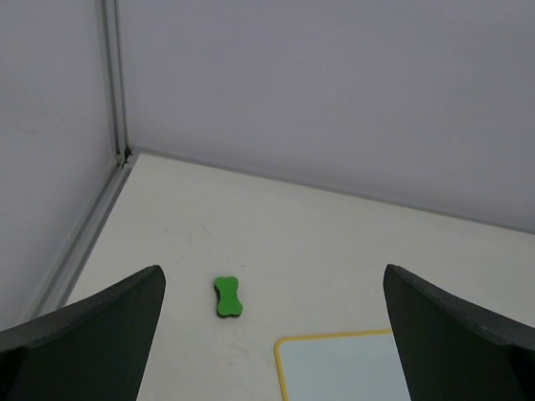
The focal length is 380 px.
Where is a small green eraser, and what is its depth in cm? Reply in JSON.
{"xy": [228, 296], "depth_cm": 63.4}
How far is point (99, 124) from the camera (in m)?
0.754
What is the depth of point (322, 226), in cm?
79.7
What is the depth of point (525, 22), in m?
0.601
